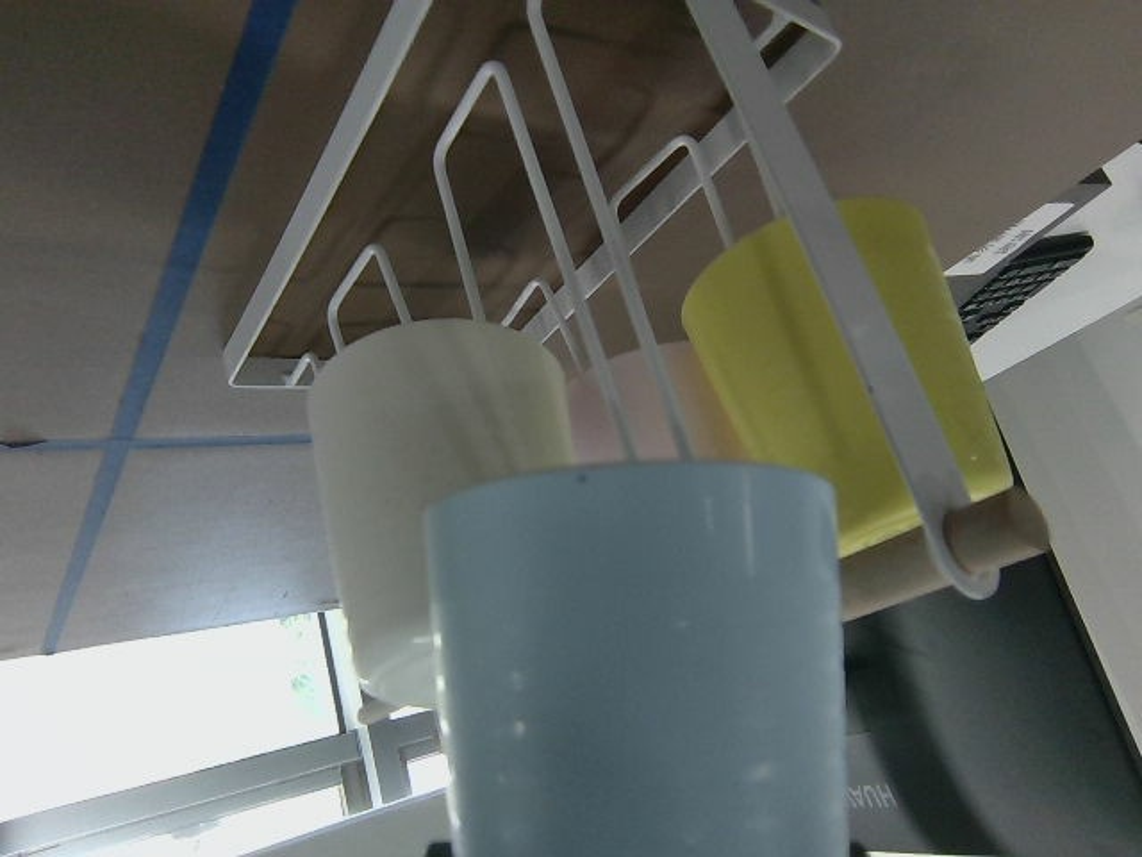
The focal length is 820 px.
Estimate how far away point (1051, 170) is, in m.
0.405
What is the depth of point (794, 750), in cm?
11.9
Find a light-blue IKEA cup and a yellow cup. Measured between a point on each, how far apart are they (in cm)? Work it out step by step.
Light-blue IKEA cup: pixel (636, 616), depth ≈ 11.4 cm
Yellow cup: pixel (759, 322), depth ≈ 21.8 cm
Gap across the image ≈ 6.7 cm
Depth gap = 21.8 - 11.4 = 10.4 cm
Total distance = sqrt(gap across the image^2 + depth gap^2) = sqrt(6.7^2 + 10.4^2) = 12.4 cm
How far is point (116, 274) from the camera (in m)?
0.276
